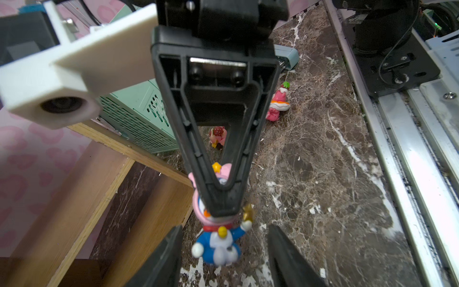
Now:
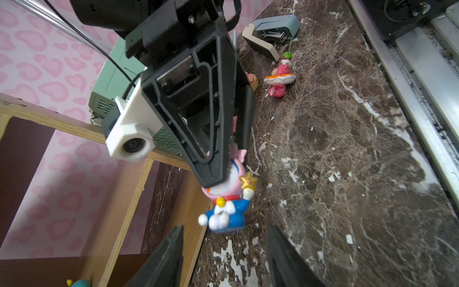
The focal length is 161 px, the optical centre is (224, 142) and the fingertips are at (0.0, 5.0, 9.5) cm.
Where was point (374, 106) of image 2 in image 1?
[356, 151]
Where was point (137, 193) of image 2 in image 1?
[109, 195]
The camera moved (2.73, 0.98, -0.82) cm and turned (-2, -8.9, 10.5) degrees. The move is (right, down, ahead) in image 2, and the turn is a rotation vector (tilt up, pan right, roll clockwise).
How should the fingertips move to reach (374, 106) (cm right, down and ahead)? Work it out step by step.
Match in image 1: (356, 151)
Lens distortion: small
With the camera's turn undone = (356, 151) rotated by (2, 8.9, -10.5) degrees = (403, 116)
Parallax in x = 403 - 374 = 29 px
Pixels from centre = 403 - 224 = 179 px
Depth = (focal length · move right - pixels from centre · move ahead) / parallax = (161 · 2.73 - 179 · (-0.82)) / 29 = (439.53 - (-146.78)) / 29 = 586.31 / 29 = 20.2 cm
Right of the camera ≈ 18.9 cm
Down from the camera ≈ -4.2 cm
Offset = (right, down, depth) - fingertips = (18.9, -4.2, 20.2) - (0.0, 5.0, 9.5) = (18.9, -9.2, 10.7) cm
If I closed now, would that point be between the fingertips? no
